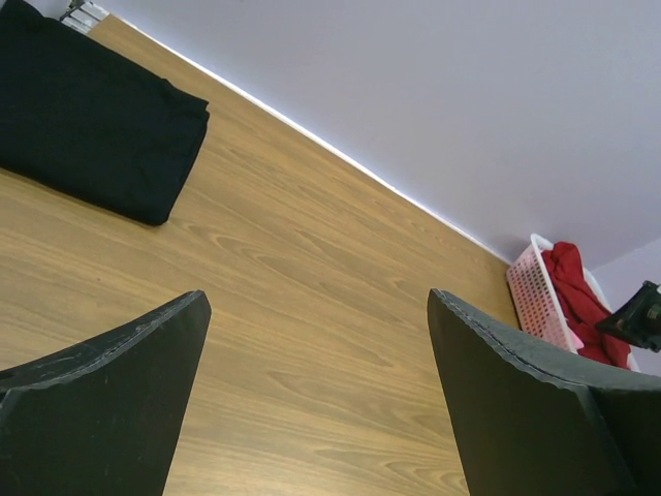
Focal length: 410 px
the spot at (55, 164) camera depth (centimetres) = 39.9
estimated depth of the spot at (93, 30) (centimetres) = 56.3
the spot at (52, 197) or the spot at (465, 25) in front = spot at (52, 197)
the spot at (22, 25) distance to camera (centimetres) = 45.8
the spot at (52, 197) distance from the spot at (465, 25) (centimetres) = 59.7
the spot at (428, 145) depth estimate (centimetres) = 76.2
